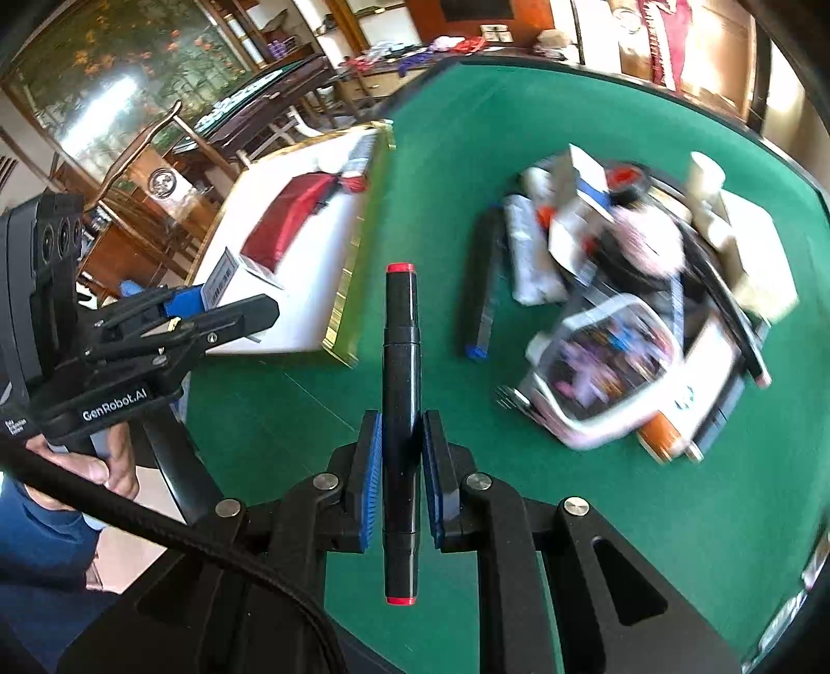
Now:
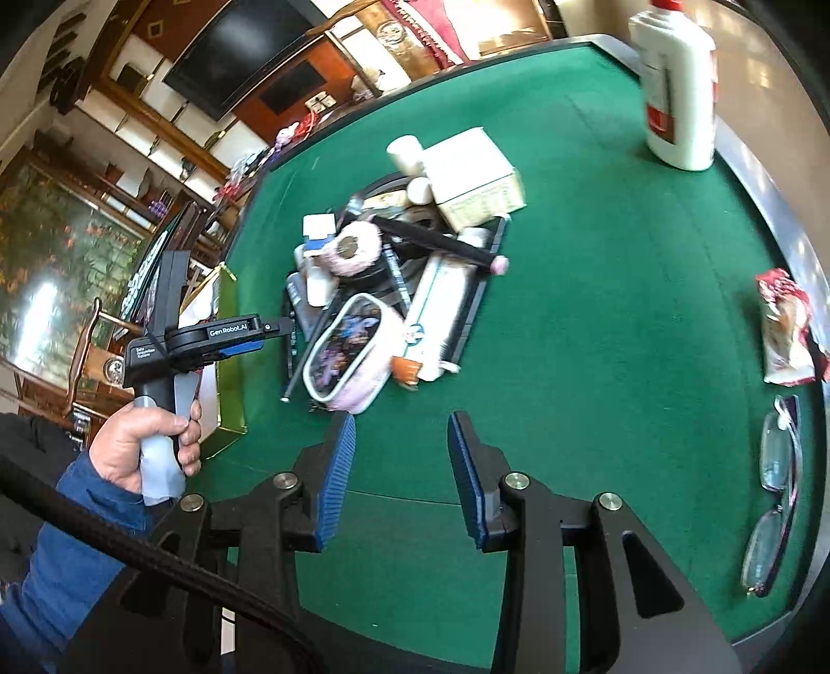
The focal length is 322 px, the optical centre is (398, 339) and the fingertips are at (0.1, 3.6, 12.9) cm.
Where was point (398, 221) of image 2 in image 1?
[697, 248]
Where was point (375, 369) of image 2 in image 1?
[636, 414]
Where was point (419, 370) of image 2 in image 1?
[674, 441]
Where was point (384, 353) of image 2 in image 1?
[654, 402]
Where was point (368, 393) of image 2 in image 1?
[610, 433]
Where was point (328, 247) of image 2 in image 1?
[630, 218]
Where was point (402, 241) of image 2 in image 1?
[694, 273]
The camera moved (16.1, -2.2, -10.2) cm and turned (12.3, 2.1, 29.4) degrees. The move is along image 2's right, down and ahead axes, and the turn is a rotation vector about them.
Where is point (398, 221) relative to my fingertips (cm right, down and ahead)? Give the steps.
Same point in image 1: (697, 248)
Lens distortion: too large to triangulate
Estimated depth ≈ 27.0 cm
Right of the camera ≈ 0.0 cm
Down from the camera ≈ -10.4 cm
From the fingertips = (right, down, depth) − fingertips = (0.0, -10.4, 27.0) − (0.1, 3.6, 12.9) = (-0.1, -14.0, 14.1) cm
Would closing now pinch that exact spot? no
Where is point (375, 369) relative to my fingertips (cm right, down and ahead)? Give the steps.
Same point in image 1: (636, 414)
Lens distortion: too large to triangulate
Estimated depth ≈ 24.3 cm
Right of the camera = (x − centre x) × depth ÷ focal length = (375 − 398) × 24.3 ÷ 322 = -1.7 cm
Down from the camera = (y − centre y) × depth ÷ focal length = (369 − 339) × 24.3 ÷ 322 = 2.3 cm
From the fingertips = (right, down, depth) − fingertips = (-1.7, 2.3, 24.3) − (0.1, 3.6, 12.9) = (-1.8, -1.3, 11.4) cm
Would closing now pinch that exact spot? no
